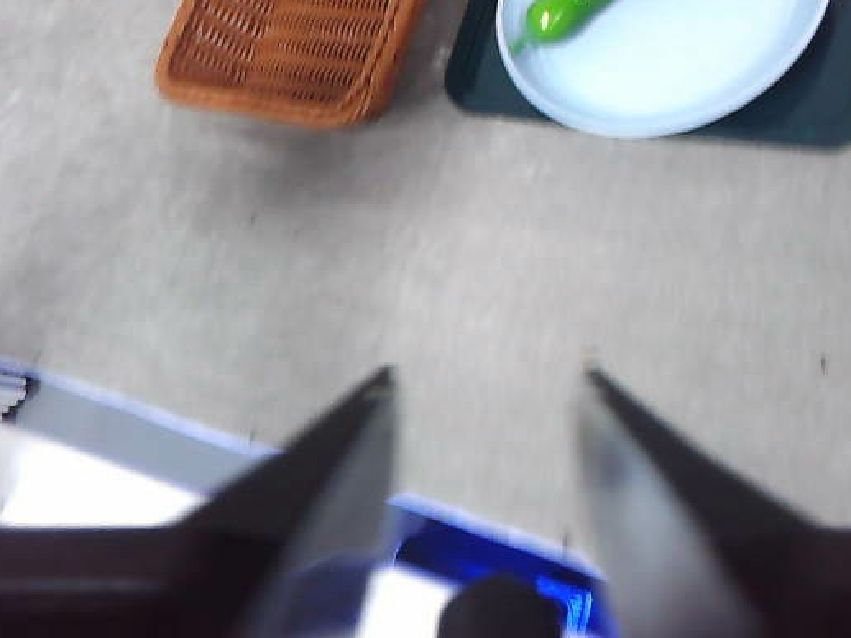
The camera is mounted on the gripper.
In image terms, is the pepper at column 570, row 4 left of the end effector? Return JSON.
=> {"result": false}
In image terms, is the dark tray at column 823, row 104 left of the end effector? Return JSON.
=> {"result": false}
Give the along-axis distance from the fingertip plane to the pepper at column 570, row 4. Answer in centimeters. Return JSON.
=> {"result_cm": 36.3}
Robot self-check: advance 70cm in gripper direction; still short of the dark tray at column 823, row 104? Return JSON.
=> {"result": false}
